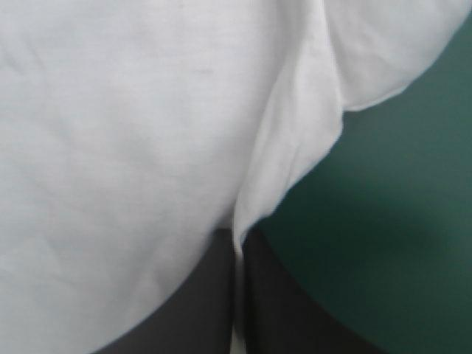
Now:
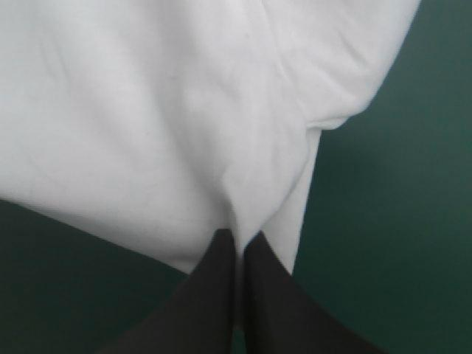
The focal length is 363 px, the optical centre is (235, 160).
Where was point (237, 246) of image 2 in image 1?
on the gripper
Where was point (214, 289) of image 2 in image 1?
on the gripper
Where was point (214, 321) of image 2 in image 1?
on the gripper
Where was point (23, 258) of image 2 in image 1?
out of view
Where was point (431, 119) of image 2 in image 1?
out of view
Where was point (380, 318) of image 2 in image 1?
out of view
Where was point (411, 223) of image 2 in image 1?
out of view
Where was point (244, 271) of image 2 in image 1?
on the gripper
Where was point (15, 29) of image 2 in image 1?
out of view
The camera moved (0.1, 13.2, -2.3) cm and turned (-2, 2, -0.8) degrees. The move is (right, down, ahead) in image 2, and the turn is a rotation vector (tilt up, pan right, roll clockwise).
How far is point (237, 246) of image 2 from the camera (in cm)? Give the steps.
In image 1: it moves with the camera, so can't triangulate
Estimated depth ≈ 10.6 cm
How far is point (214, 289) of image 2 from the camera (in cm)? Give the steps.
In image 1: it moves with the camera, so can't triangulate
Estimated depth ≈ 8.2 cm
